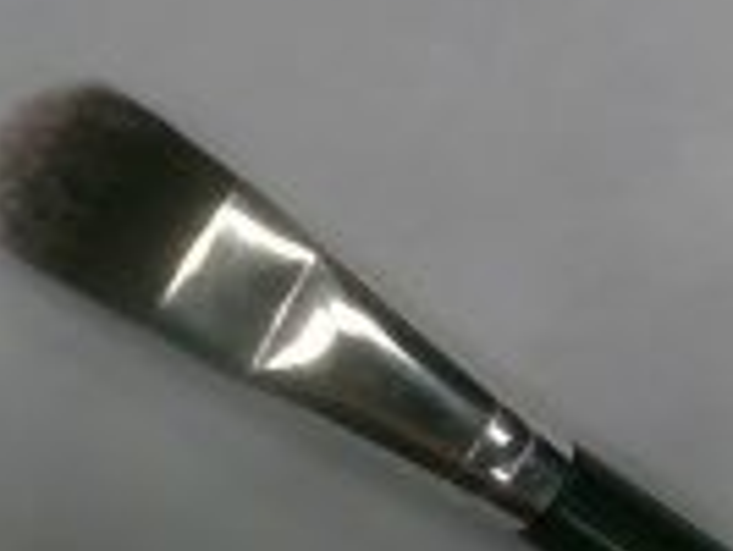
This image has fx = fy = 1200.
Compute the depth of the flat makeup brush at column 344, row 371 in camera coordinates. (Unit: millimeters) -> 132 millimeters
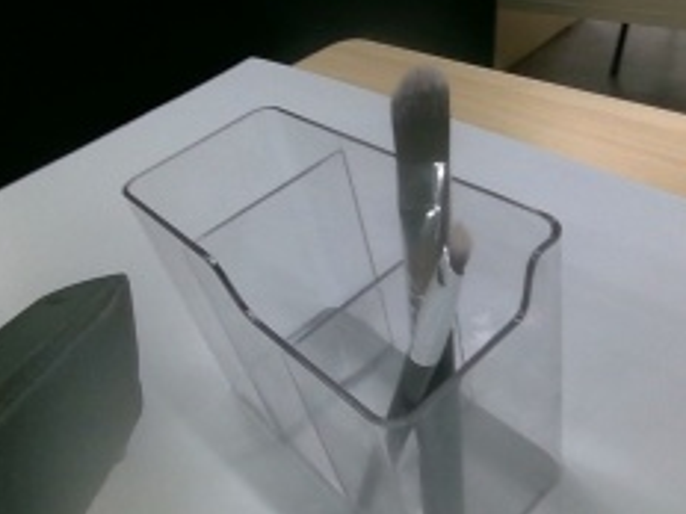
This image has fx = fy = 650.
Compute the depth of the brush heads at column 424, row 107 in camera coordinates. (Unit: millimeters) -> 162 millimeters
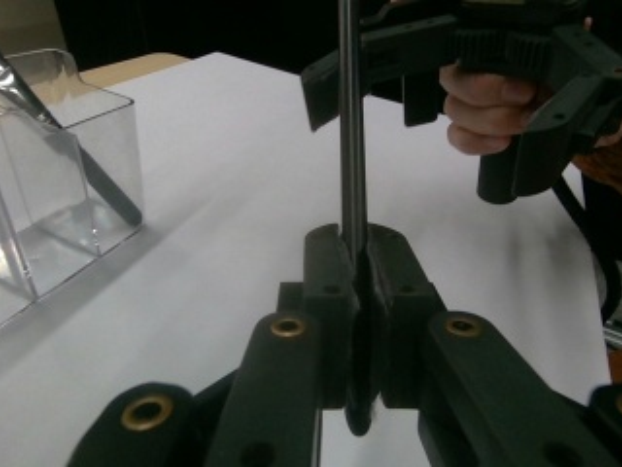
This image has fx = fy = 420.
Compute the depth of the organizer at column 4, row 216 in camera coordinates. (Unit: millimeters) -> 182 millimeters
